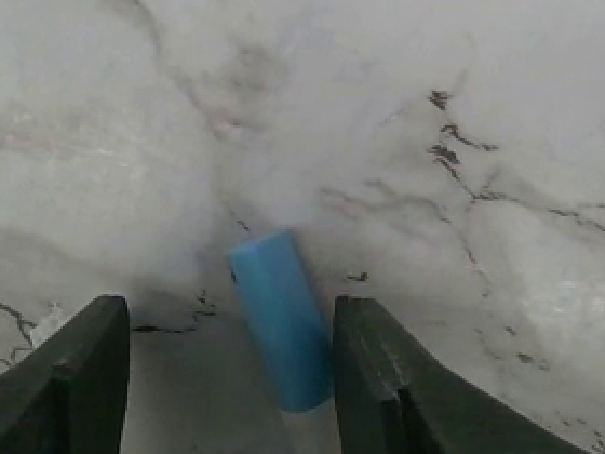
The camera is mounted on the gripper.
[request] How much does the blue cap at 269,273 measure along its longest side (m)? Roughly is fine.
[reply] Probably 0.03 m.
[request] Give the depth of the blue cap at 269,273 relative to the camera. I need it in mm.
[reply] Roughly 150 mm.
